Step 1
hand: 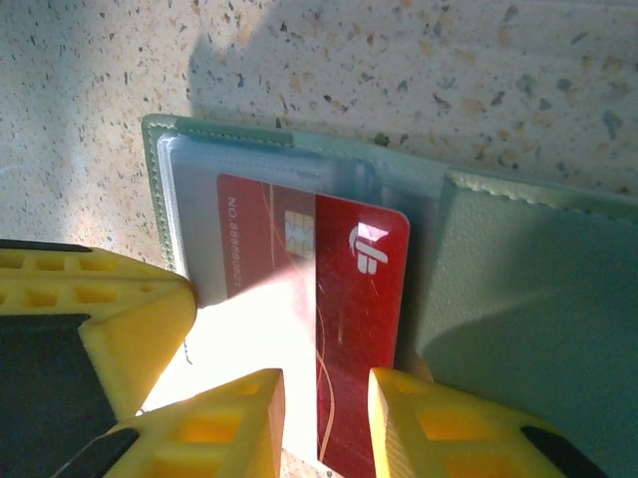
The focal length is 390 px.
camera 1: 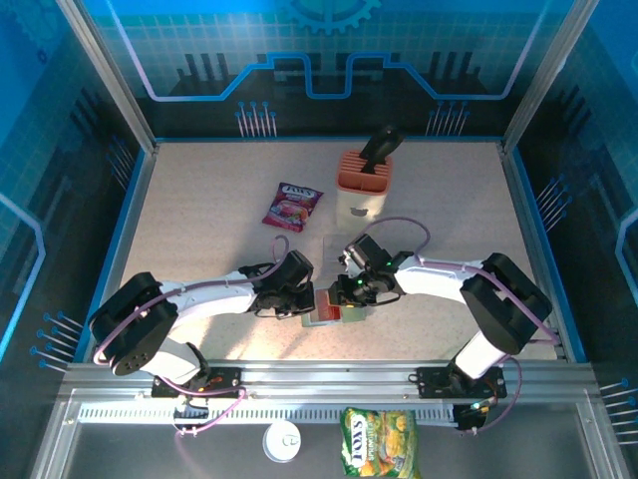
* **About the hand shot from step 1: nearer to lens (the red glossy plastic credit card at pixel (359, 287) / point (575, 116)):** point (575, 116)
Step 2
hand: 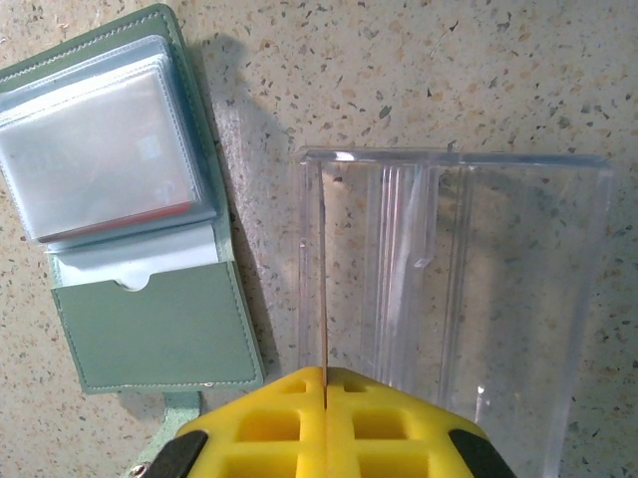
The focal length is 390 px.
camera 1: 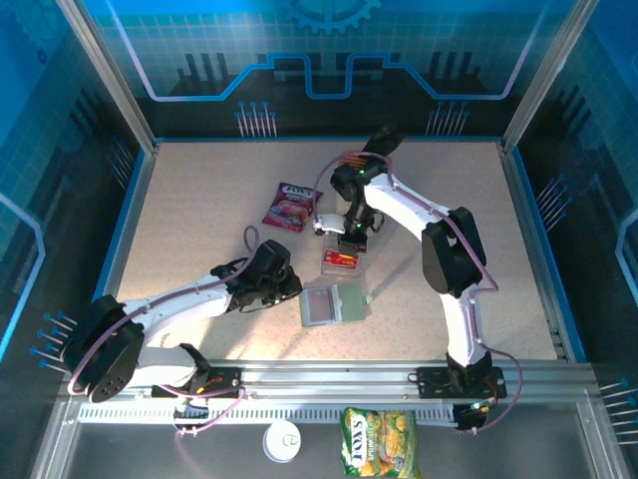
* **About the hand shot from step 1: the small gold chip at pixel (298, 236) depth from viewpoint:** 9.3cm
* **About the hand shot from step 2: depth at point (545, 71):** 12.3cm
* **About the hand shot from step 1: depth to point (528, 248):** 6.7cm
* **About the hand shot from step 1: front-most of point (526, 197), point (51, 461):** point (526, 197)
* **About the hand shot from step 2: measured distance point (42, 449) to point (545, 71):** 31.6cm
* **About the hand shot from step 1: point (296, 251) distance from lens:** 9.5cm
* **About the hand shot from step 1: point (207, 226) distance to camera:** 11.3cm
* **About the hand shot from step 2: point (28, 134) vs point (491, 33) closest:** point (491, 33)
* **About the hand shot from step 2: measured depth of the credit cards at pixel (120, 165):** 15.8cm
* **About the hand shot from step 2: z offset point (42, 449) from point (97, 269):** 5.0cm
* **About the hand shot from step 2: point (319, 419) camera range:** 6.6cm
